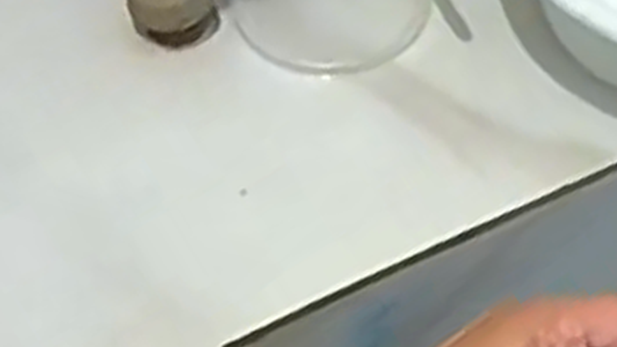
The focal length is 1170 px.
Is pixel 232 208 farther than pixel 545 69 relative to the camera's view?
No

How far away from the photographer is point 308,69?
64.0cm

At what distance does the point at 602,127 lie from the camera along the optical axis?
1.993 ft

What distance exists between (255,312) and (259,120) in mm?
118

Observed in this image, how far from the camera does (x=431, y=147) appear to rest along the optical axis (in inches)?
23.95

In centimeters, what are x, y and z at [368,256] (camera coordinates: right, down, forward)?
(2.9, 4.0, 56.7)

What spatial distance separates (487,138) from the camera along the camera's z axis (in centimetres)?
61.1

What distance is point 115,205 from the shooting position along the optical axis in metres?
0.610

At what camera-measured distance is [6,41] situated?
2.200 feet

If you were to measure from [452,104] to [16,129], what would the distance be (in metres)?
0.238

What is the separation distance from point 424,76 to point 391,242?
0.109 m

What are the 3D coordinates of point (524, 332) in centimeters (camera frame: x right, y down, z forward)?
(6.5, 4.7, 35.1)

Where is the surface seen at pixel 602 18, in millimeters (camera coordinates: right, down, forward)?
(143, -75, 564)

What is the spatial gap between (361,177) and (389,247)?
1.76 inches

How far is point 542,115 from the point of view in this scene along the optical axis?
2.022 feet

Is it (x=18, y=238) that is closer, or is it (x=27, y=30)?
(x=18, y=238)

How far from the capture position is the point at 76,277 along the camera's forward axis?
0.594 meters

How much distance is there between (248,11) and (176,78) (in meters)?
0.056

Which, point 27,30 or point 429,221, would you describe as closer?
point 429,221

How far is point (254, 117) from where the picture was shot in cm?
62.4

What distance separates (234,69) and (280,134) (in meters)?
0.051
